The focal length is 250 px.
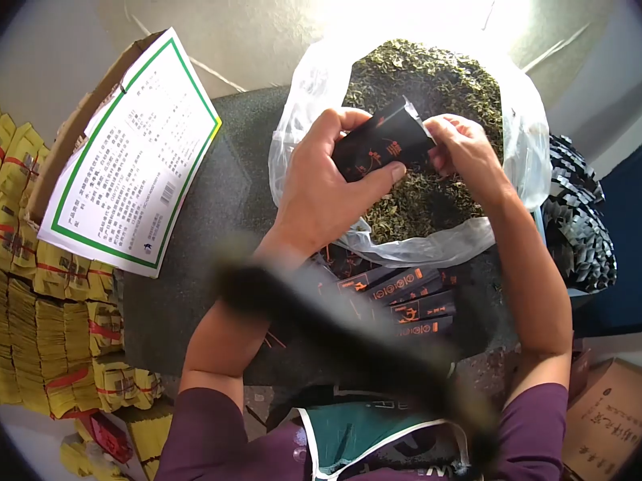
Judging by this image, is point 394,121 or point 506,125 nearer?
point 394,121

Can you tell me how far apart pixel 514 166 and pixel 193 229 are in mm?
508

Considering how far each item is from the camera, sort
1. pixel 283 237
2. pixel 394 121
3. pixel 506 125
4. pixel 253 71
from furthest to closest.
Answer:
pixel 253 71 > pixel 506 125 > pixel 283 237 > pixel 394 121

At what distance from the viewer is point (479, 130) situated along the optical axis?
0.219 metres

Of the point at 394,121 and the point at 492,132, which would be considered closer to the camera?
the point at 394,121

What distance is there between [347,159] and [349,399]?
14.96 inches

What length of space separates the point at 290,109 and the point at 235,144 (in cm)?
25.7

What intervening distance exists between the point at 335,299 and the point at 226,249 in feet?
0.620

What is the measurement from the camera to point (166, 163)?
1.098ft

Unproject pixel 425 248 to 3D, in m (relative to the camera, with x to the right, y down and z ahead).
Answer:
(0.117, 0.010, 0.258)

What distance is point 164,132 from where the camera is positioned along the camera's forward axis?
12.02 inches

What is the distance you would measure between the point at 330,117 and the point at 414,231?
0.174 meters

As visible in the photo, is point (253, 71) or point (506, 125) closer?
point (506, 125)

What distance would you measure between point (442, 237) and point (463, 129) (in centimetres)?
12.9

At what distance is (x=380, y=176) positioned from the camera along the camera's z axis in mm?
186

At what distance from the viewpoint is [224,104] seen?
476 millimetres

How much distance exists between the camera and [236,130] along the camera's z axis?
1.474 ft

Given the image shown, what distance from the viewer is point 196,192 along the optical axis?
412 millimetres

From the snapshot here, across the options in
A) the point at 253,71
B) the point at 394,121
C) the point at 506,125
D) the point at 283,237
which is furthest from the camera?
the point at 253,71

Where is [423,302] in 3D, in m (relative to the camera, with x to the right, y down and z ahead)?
(0.145, 0.089, 0.322)

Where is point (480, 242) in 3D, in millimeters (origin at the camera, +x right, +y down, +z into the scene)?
(204, 5, 269)

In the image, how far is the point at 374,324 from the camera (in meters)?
0.327

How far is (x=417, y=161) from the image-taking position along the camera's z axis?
1.098 ft
